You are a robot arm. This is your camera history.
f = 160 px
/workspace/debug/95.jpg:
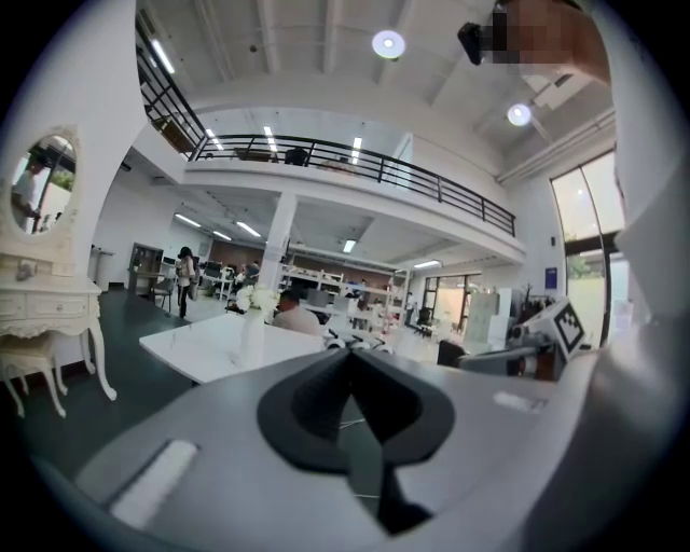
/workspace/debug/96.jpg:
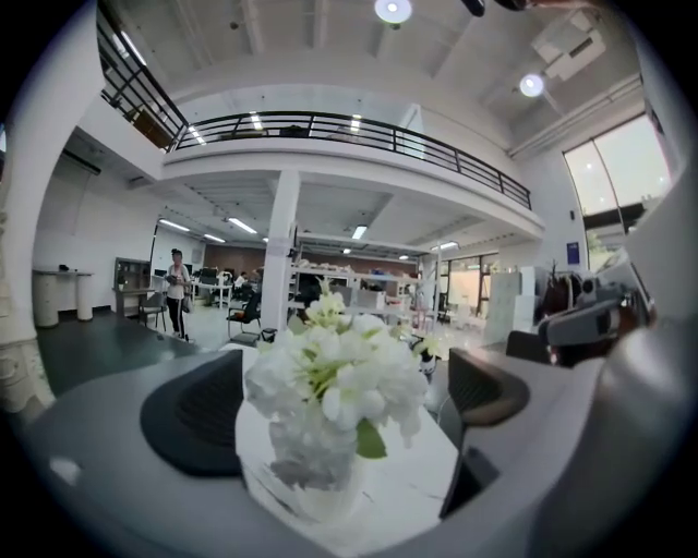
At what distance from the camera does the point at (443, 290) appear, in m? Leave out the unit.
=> 6.07
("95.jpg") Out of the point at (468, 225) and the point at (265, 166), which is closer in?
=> point at (265, 166)
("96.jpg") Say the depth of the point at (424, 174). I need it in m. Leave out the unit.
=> 2.01
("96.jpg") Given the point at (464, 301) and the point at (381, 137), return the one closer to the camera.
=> point at (381, 137)
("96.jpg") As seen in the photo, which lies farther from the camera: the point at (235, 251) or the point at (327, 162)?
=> point at (235, 251)
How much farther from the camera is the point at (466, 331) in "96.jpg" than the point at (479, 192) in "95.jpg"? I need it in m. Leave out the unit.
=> 1.16
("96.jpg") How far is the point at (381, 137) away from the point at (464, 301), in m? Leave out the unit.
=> 5.65
